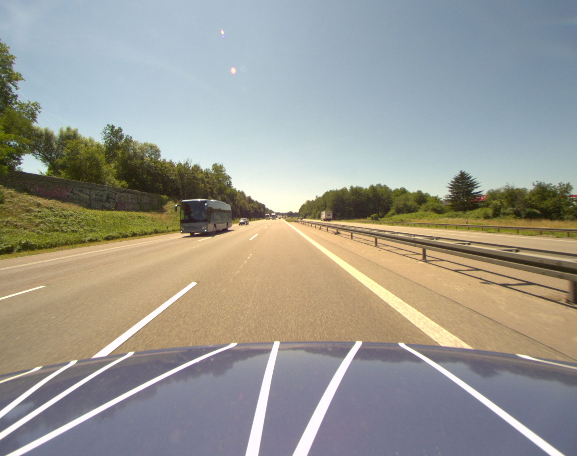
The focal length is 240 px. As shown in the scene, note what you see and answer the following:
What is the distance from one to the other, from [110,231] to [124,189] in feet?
46.9

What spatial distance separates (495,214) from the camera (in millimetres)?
66589

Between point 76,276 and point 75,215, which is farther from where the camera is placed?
point 75,215

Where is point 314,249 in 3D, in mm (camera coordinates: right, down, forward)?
(1227, 1029, 12049)

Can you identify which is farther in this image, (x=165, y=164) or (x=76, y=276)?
(x=165, y=164)

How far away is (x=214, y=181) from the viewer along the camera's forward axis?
71885 mm

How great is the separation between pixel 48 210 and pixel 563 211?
93953 millimetres

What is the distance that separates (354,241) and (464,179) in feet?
271

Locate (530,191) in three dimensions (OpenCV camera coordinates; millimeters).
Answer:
(61832, -9565, 65364)

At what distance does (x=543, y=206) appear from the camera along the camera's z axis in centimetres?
6203

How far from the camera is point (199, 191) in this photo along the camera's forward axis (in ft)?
190

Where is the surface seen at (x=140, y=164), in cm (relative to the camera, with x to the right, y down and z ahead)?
(-2726, -1154, 4274)

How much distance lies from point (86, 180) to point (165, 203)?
15943 millimetres

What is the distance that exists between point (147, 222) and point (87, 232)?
1104 centimetres

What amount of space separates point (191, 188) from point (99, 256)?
47.7 metres

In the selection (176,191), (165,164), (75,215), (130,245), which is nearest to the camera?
(130,245)

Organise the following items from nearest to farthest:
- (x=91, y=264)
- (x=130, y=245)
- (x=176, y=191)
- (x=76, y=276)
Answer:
(x=76, y=276)
(x=91, y=264)
(x=130, y=245)
(x=176, y=191)

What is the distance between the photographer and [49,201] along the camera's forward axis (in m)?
20.6

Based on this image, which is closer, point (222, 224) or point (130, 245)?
point (130, 245)

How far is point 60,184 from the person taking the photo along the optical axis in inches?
906

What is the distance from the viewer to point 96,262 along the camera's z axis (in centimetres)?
965

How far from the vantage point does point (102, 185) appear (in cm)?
2836

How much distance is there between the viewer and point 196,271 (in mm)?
7770
